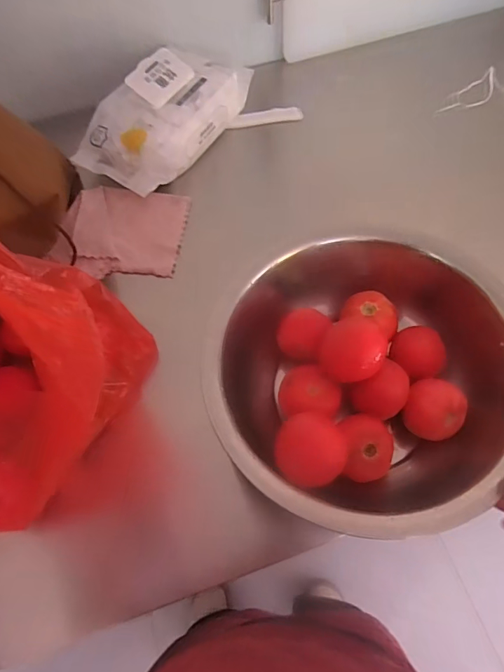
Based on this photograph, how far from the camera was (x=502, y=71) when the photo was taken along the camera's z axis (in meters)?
0.78

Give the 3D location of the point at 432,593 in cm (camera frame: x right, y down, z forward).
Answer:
(50.9, 72.3, 117.8)

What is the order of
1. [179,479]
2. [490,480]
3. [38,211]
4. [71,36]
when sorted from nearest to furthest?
[490,480] < [38,211] < [71,36] < [179,479]

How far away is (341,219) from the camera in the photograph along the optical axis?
35.71 inches

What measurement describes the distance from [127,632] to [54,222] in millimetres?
992

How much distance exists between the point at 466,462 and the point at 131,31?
32.17 inches

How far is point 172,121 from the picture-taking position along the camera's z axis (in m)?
0.65

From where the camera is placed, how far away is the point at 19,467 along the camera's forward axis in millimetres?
401

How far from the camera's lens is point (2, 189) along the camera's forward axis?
0.45 metres

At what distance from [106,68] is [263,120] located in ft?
0.90

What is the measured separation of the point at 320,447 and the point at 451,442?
17.8cm

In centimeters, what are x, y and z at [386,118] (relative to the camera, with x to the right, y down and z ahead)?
(25.6, -41.1, 83.7)

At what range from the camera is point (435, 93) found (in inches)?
32.39

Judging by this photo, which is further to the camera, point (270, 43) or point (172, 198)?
point (270, 43)

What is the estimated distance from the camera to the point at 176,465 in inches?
39.29

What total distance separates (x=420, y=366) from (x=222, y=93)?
1.672 ft

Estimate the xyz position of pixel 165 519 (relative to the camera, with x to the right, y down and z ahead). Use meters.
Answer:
(-0.204, 0.432, 1.005)

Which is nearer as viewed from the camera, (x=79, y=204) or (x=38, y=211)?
(x=38, y=211)

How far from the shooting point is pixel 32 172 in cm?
50.1

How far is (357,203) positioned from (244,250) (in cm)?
25.3

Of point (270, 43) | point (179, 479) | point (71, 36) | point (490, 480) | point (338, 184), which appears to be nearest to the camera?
point (490, 480)

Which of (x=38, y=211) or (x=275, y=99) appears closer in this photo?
(x=38, y=211)

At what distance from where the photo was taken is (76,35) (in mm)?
716
